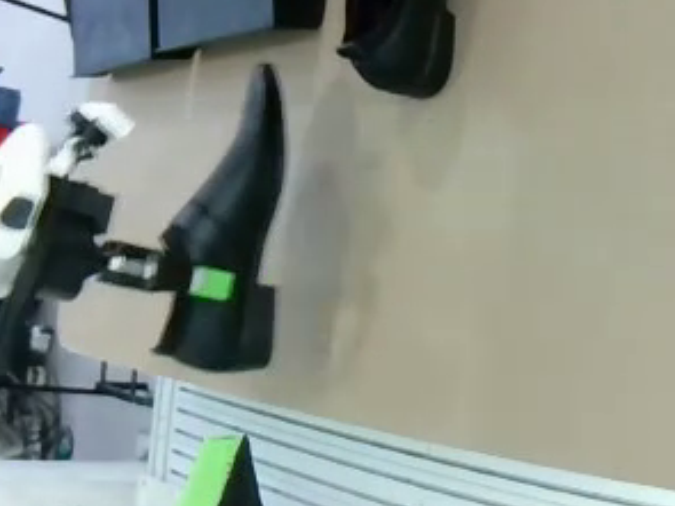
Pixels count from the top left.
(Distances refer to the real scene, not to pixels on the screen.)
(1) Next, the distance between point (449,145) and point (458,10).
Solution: 12.3 centimetres
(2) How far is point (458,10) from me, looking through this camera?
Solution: 70.5 centimetres
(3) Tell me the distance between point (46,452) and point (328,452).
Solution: 274.0 centimetres
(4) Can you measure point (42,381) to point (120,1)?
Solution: 258.7 centimetres
